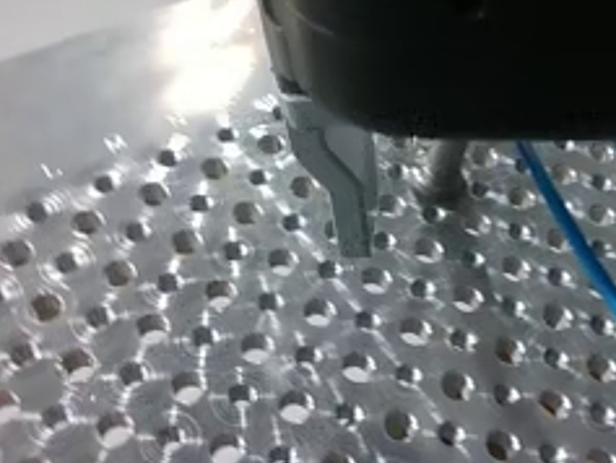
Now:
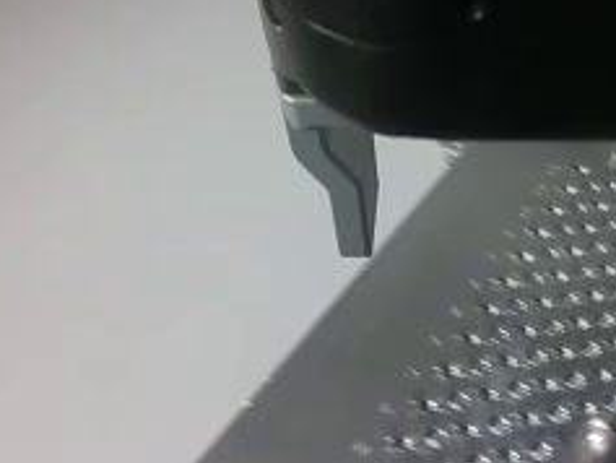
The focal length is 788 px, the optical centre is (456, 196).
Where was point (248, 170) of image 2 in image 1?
out of view
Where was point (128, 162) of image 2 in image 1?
out of view
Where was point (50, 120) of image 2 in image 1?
out of view
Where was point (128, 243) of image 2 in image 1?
out of view
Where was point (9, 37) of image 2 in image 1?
out of view
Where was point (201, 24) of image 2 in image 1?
out of view
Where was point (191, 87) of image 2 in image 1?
out of view
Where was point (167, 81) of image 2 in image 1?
out of view
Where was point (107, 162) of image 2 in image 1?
out of view
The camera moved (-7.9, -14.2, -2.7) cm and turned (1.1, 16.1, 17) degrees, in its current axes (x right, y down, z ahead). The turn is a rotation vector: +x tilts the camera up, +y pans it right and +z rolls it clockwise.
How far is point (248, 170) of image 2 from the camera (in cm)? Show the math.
In image 1: out of view, so can't triangulate
Estimated depth: about 40.4 cm
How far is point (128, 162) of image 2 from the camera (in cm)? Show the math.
In image 1: out of view, so can't triangulate
Estimated depth: about 39.2 cm
